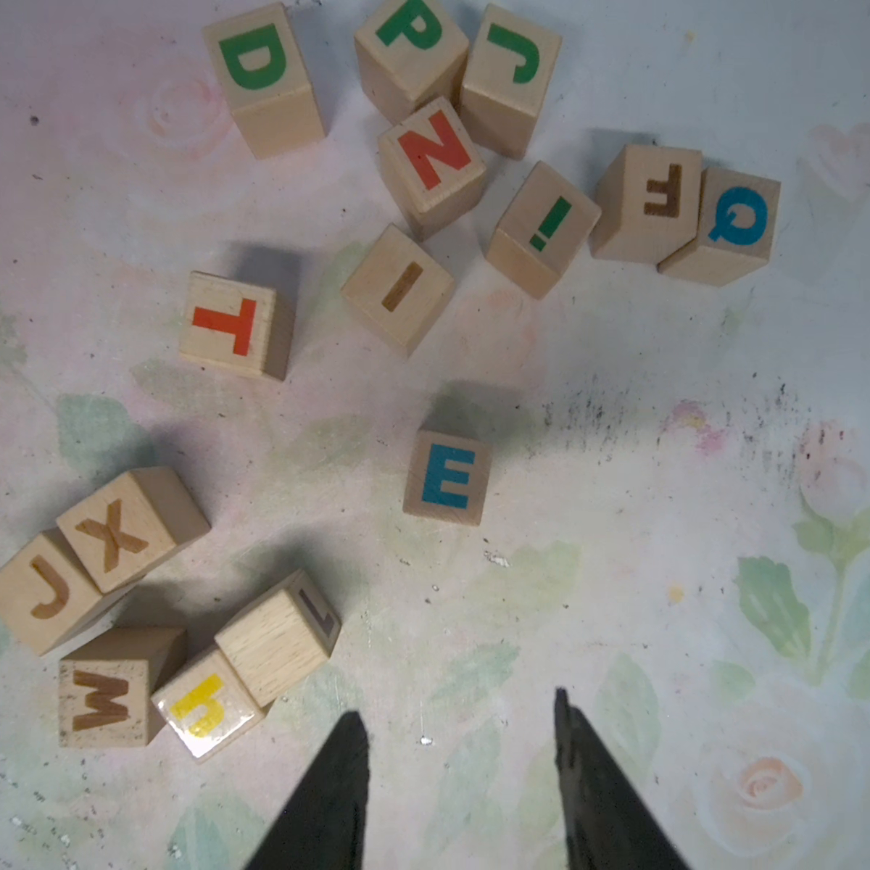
For my lab report, what is the width of the pale wooden letter block at pixel [552, 215]?
A) 59 millimetres
B) 238 millimetres
C) 29 millimetres
D) 118 millimetres
C
I'd like the distance from the camera to the pale wooden letter block at pixel [552, 215].
A) 178 millimetres
B) 117 millimetres
A
